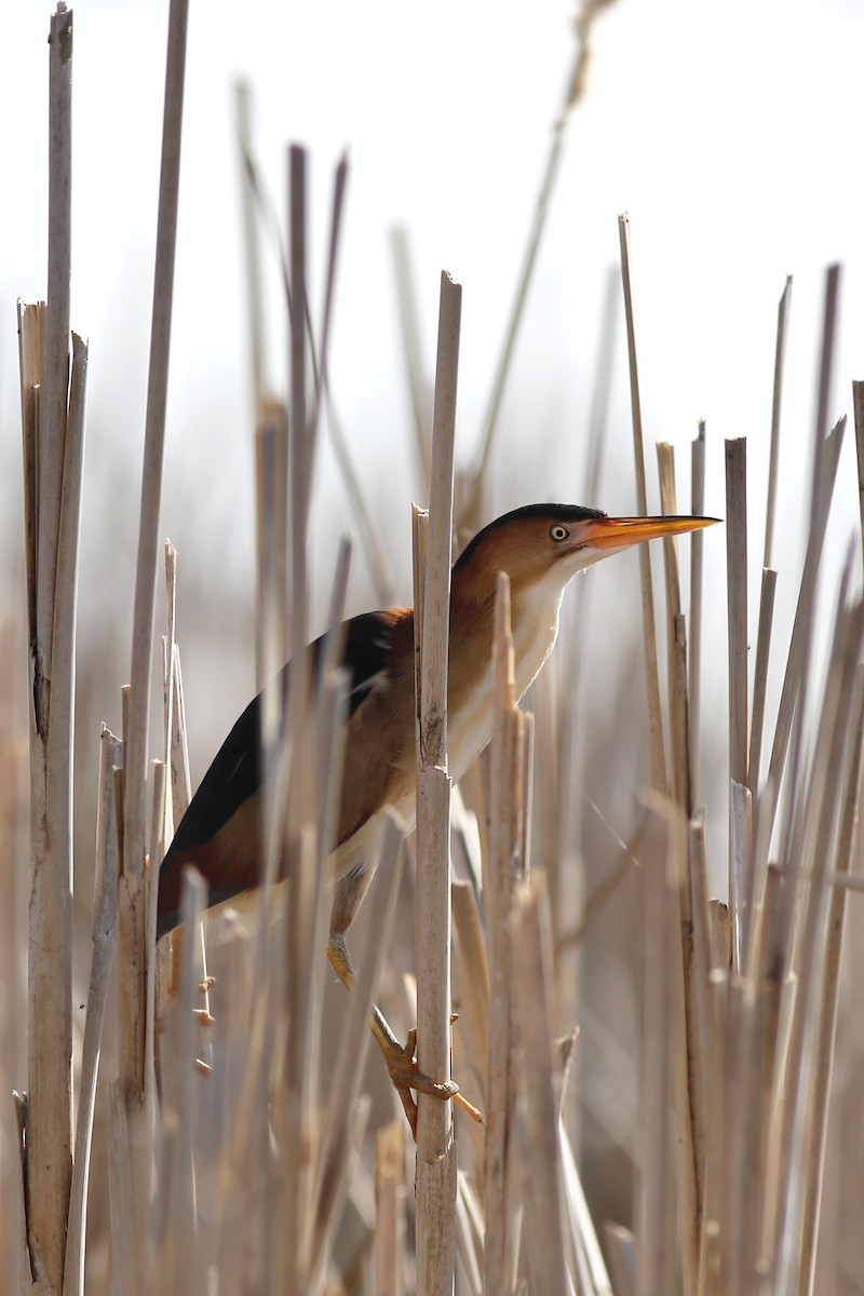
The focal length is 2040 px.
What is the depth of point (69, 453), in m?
0.528
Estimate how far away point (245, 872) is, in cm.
69.4
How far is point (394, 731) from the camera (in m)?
0.695
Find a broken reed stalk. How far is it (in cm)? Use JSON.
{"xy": [683, 934], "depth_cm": 56.0}
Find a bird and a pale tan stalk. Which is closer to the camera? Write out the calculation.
Bird: pixel (390, 727), depth: about 69.7 cm
Pale tan stalk: pixel (48, 702), depth: about 53.5 cm
Depths: 53.5 < 69.7
Closer to the camera: pale tan stalk
